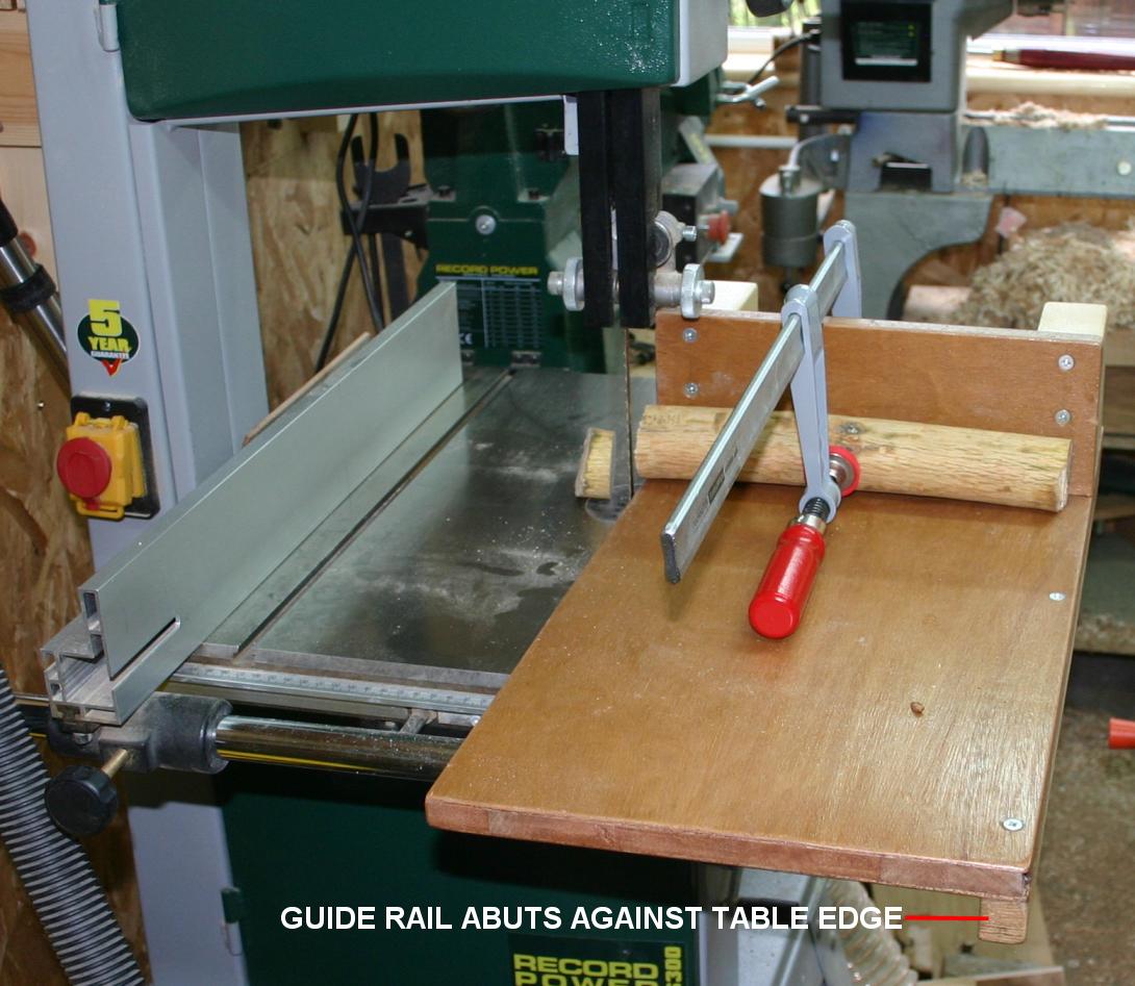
measured depth of the wooden log seen at (x=877, y=455): 1.61 m.
the plywood jig base seen at (x=831, y=696) distance from viewpoint: 1.39 m.
camera-to-pixel (x=128, y=392) distance: 1.66 m.
sensor-to-yellow switch box seen at (x=102, y=465) distance: 1.65 m.
distance the plywood jig base seen at (x=831, y=696) to the red handled tool seen at (x=811, y=434): 0.22 m.
pixel (x=649, y=229) z-depth: 1.45 m.
